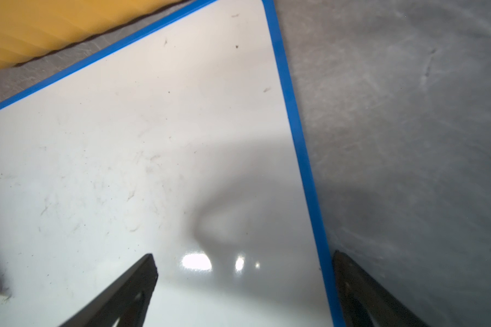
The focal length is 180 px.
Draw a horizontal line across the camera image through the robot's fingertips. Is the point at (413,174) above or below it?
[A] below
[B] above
[B]
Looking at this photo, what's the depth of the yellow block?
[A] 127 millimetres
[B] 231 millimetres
[A]
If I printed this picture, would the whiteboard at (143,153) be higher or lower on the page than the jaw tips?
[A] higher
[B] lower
[A]
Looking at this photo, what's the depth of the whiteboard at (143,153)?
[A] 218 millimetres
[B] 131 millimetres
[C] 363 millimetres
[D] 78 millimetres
[B]
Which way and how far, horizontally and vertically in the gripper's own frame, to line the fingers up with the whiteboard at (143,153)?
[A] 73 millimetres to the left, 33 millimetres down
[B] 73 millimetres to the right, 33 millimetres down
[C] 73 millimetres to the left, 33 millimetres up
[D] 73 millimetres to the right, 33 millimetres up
[C]
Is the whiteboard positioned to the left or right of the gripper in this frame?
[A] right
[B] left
[B]
